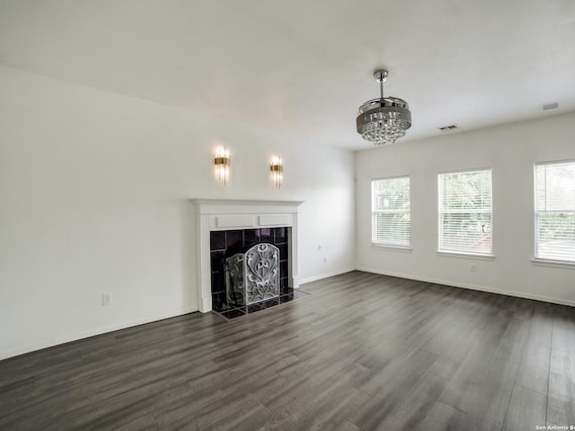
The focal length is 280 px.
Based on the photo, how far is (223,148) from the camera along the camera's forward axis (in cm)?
423

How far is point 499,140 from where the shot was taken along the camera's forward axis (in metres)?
4.41

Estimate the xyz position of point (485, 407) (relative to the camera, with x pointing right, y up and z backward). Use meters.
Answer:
(1.39, -1.34, -1.89)

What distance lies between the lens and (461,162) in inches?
190

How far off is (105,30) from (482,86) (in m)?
3.68

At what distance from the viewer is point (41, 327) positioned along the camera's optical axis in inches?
116

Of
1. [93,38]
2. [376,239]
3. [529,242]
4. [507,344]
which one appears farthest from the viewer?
[376,239]

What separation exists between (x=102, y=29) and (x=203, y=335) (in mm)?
2977

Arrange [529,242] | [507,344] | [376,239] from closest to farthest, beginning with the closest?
1. [507,344]
2. [529,242]
3. [376,239]

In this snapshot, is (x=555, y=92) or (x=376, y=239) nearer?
(x=555, y=92)

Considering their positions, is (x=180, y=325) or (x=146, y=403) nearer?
(x=146, y=403)

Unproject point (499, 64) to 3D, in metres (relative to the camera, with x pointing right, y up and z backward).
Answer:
(2.03, 1.45, -2.58)

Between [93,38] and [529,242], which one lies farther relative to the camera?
[529,242]

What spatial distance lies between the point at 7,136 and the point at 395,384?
13.7 ft

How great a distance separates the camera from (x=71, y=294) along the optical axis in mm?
3096

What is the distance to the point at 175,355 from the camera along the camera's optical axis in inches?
108

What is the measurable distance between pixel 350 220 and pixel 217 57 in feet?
14.9

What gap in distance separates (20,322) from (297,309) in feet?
9.75

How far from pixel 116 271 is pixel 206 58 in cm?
256

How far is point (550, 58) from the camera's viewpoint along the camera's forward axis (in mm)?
2454

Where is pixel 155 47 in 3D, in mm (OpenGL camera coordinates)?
(-1125, 1433, -2438)

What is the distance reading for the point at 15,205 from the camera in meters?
2.83

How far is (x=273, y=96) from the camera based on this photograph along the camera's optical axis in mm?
3409
